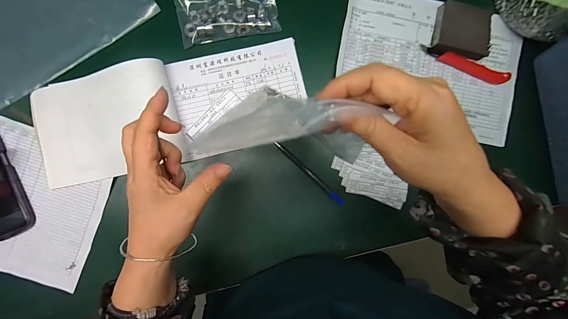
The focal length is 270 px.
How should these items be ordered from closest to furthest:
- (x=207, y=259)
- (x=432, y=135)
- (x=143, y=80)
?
(x=432, y=135) → (x=143, y=80) → (x=207, y=259)

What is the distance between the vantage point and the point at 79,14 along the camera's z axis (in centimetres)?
40.0

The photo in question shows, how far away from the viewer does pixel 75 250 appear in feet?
1.31

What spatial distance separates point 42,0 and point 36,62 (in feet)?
0.29

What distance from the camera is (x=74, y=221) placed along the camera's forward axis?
15.86 inches

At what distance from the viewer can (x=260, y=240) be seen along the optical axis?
0.44 metres

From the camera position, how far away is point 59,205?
402 mm

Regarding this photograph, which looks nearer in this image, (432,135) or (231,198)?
(432,135)

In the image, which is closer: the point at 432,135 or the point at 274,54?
the point at 432,135

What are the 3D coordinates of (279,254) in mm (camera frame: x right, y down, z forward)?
(-8, 153, 440)

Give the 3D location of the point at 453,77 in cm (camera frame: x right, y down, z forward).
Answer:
(26.8, -13.0, 43.4)

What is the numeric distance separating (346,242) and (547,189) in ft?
1.11

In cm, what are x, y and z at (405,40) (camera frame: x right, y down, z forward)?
(19.1, -18.7, 43.2)

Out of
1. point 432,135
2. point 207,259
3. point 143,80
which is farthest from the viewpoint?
point 207,259

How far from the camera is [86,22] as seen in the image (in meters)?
0.40

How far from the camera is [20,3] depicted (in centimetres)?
39.0

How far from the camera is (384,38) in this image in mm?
430

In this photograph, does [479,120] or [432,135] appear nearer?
[432,135]

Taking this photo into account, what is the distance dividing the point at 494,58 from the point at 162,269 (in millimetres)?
545

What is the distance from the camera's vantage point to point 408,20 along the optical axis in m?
0.43

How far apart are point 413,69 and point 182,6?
1.196ft

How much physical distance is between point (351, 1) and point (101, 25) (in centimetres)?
37.4

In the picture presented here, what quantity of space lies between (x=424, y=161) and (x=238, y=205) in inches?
13.03
